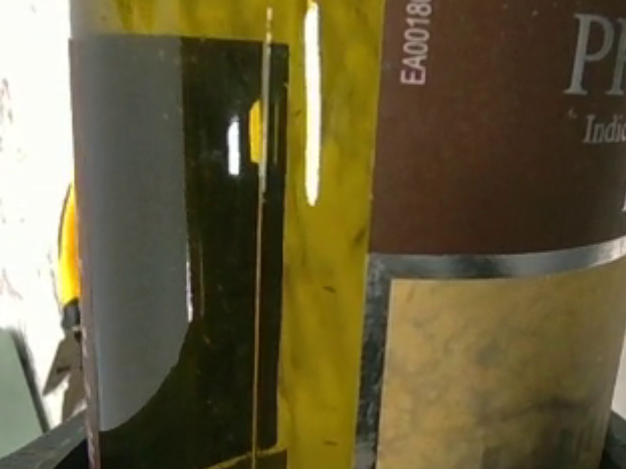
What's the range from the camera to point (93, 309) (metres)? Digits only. 0.095
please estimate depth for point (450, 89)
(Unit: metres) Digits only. 0.073
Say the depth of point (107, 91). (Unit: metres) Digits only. 0.085
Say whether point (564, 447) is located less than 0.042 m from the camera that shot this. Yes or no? no
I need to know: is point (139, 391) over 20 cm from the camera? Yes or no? no
